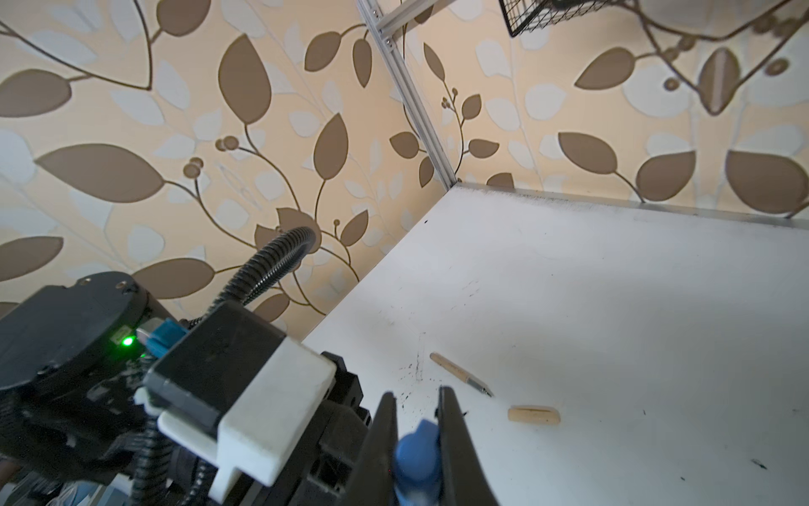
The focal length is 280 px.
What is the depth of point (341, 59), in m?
0.68
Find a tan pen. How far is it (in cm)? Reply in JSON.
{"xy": [439, 359], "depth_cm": 46.4}
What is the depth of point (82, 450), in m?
0.14
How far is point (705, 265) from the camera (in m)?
0.37
